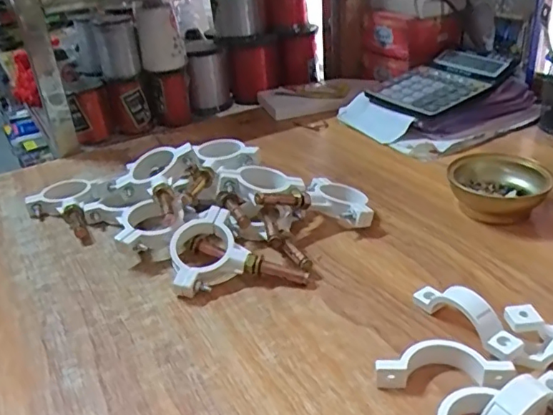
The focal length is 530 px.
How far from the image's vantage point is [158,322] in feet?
1.43

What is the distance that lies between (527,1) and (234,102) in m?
0.48

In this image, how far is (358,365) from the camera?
37.9 cm

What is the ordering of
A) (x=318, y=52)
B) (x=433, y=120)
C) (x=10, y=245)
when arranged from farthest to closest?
1. (x=318, y=52)
2. (x=433, y=120)
3. (x=10, y=245)

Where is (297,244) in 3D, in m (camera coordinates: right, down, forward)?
(0.020, 0.036, 0.512)

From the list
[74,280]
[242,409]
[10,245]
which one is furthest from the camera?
[10,245]

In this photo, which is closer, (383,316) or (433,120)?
(383,316)

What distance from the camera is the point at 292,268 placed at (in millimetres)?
465

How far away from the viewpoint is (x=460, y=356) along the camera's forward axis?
370 millimetres

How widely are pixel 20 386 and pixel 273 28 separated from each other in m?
0.71

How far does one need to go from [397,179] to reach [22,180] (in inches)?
19.19

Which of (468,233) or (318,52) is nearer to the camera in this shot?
(468,233)

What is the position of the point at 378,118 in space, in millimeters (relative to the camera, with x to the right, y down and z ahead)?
(145, -127, 754)

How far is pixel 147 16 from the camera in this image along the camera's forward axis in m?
0.78

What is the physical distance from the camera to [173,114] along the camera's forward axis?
835 mm

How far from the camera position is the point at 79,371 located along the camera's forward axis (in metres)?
0.39

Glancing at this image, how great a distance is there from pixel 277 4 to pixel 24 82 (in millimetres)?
554

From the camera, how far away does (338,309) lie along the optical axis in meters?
0.43

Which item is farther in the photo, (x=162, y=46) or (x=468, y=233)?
(x=162, y=46)

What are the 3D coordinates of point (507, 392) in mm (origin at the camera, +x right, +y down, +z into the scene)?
(139, 111, 318)

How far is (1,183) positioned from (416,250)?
1.708 feet

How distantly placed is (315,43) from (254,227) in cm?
52.0

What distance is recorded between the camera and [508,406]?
31.3 centimetres
